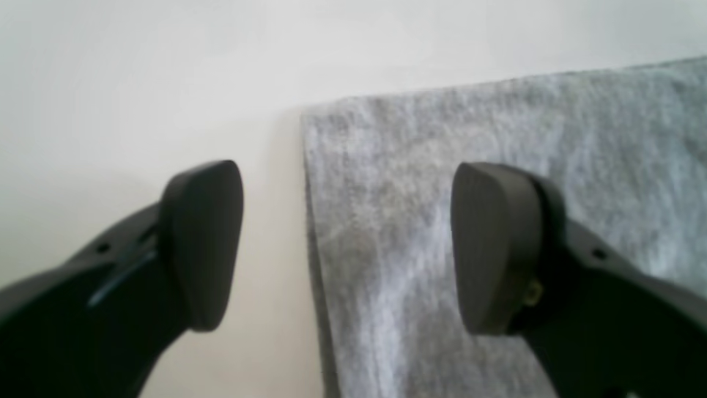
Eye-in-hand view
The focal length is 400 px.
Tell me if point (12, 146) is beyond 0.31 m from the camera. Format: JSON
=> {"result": false}
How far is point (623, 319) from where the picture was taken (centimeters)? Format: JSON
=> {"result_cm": 6.3}
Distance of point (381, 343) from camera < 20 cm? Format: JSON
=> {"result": true}
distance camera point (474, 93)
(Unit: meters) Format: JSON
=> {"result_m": 0.149}
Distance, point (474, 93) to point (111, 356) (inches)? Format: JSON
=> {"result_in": 5.4}
